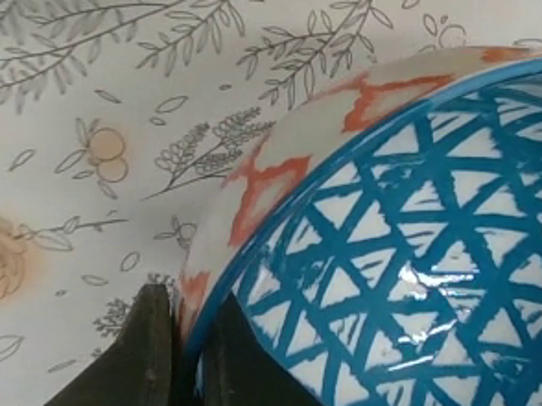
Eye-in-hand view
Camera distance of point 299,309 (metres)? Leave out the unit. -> 0.177
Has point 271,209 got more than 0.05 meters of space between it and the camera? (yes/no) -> Yes.
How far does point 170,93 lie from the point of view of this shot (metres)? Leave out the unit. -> 0.204
